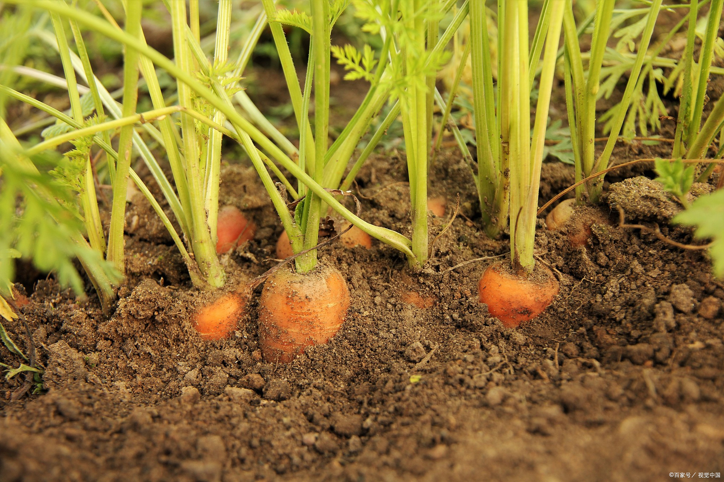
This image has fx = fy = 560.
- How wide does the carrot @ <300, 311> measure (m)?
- about 0.037 m
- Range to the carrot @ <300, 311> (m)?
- about 0.242 m
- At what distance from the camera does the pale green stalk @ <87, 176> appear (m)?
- about 0.248 m
